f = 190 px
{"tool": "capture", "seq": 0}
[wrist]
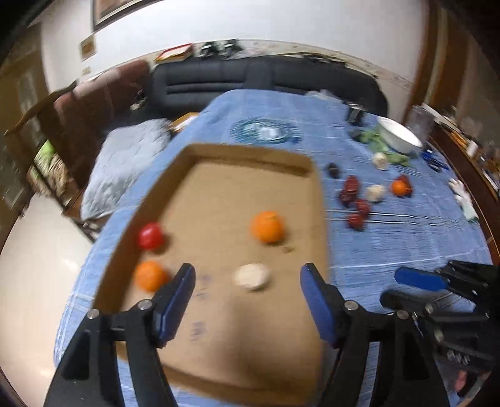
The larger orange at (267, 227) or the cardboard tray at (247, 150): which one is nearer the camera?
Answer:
the larger orange
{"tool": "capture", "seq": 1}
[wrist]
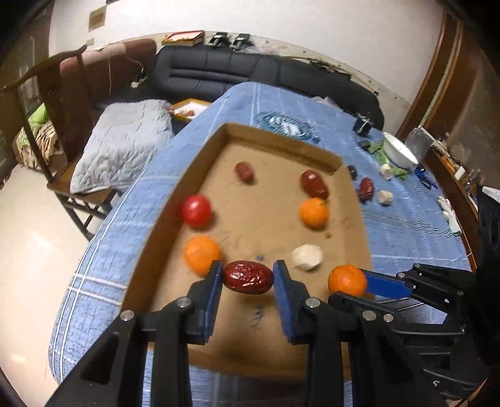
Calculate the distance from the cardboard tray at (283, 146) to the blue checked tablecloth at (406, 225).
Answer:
~28.6 cm
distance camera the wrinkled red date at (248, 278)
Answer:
~10.6 cm
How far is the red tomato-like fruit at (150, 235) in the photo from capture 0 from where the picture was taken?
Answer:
~18.7 cm
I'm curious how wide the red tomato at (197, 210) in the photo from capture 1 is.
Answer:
~2.9 cm
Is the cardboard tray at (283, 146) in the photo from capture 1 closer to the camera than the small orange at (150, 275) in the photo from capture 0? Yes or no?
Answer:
no
